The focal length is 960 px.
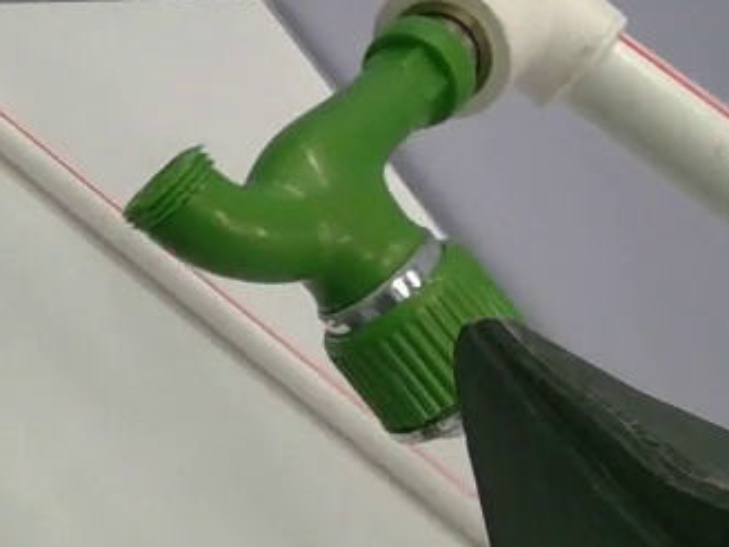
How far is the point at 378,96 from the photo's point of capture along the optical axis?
0.710 ft

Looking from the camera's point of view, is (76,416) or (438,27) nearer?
(438,27)

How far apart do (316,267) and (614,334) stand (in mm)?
621

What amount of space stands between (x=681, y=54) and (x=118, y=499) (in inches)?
19.05

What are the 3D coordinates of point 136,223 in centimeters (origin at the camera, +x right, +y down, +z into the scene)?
(-4.4, -1.0, 17.9)

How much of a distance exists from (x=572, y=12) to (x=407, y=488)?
44.5 cm

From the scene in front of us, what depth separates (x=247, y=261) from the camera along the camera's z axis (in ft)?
0.613

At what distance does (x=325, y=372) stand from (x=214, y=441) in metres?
0.110

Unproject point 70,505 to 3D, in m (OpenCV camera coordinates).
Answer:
(-0.161, 0.127, 0.515)

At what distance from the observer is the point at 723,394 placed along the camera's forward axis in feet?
2.404

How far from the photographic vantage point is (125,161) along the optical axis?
707 millimetres

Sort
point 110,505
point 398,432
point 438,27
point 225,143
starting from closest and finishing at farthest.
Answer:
point 398,432 → point 438,27 → point 110,505 → point 225,143

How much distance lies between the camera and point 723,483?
8.6cm

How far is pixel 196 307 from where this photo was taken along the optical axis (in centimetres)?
63.7

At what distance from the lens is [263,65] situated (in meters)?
0.878

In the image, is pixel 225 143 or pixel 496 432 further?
pixel 225 143

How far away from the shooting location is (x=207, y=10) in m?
0.888

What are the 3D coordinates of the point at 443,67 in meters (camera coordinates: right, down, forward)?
(0.018, -0.049, 0.232)

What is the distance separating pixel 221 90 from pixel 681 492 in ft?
2.540

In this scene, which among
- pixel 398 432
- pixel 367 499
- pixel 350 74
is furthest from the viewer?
pixel 350 74

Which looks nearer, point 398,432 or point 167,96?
point 398,432

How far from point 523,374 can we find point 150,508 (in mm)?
457

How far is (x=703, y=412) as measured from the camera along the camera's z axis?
29.37 inches
